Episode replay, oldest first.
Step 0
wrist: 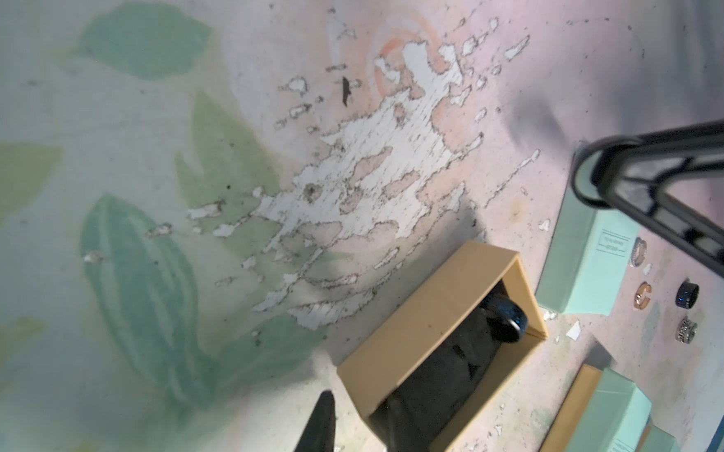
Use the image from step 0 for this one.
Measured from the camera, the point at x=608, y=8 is 14 centimetres away.
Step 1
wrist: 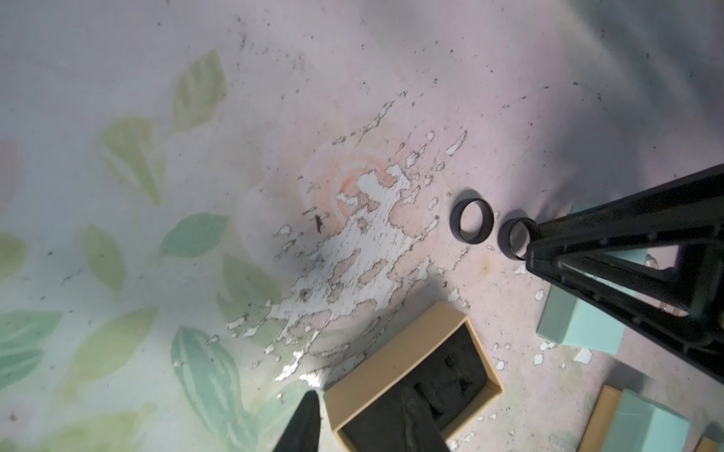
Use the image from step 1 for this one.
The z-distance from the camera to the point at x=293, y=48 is 12 centimetres.
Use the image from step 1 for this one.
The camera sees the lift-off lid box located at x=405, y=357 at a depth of 12 centimetres.
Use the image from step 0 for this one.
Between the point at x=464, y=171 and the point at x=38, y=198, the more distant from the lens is the point at x=464, y=171.
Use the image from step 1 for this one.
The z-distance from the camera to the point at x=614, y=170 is 18 centimetres.
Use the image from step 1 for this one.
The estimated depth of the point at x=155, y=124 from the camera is 10 centimetres.
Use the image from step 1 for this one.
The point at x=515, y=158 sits 16 centimetres from the camera.
